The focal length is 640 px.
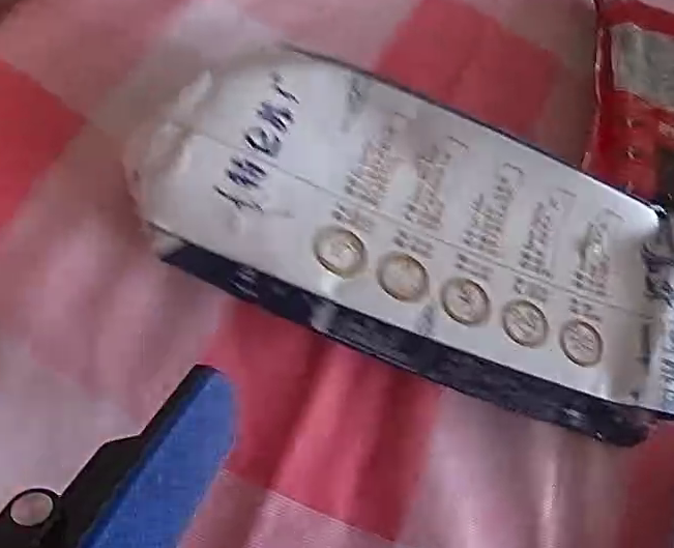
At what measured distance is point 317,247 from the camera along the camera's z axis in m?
0.130

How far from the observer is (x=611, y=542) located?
14.3 cm

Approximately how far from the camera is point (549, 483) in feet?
0.479

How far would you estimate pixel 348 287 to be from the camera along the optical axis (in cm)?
12.8

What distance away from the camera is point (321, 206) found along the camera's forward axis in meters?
0.133

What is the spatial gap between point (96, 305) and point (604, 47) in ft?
0.594

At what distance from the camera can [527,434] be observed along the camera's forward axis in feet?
0.492

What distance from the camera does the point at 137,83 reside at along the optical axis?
160mm

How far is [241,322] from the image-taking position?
0.473 ft

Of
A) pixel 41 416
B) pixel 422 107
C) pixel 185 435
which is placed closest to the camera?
pixel 185 435

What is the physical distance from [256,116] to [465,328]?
63mm

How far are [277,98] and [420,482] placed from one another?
0.299ft

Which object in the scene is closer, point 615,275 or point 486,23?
point 615,275

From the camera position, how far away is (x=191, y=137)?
13.1 cm

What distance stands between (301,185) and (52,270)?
0.062 meters

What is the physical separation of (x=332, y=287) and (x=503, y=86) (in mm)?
107

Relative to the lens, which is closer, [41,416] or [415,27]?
[41,416]

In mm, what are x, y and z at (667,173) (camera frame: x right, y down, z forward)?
(101, -30, 175)

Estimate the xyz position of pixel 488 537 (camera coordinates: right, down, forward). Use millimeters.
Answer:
(32, 62, 137)

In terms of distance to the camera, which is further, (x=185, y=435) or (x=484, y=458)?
(x=484, y=458)

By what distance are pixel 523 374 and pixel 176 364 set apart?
0.074 m

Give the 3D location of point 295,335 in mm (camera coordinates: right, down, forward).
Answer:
(-10, 14, 147)

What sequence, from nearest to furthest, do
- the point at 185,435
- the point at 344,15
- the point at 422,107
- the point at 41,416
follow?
the point at 185,435, the point at 41,416, the point at 422,107, the point at 344,15
